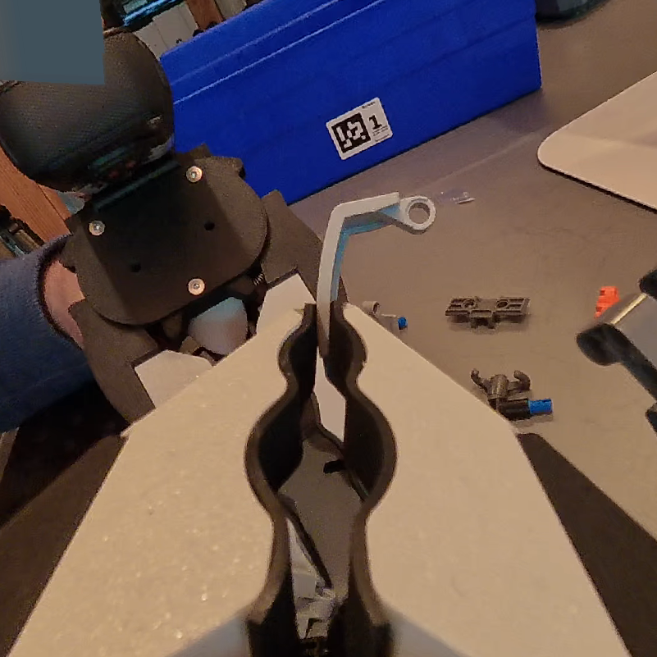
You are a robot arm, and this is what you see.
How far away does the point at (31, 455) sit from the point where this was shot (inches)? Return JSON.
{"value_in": 13.9}

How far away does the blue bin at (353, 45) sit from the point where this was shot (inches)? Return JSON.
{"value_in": 17.4}

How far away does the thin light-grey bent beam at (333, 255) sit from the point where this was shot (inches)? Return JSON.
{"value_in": 5.7}

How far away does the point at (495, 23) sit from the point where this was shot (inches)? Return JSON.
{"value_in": 17.6}

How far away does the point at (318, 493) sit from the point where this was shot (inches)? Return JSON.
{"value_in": 10.6}

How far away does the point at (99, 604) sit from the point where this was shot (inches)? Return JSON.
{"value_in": 2.7}

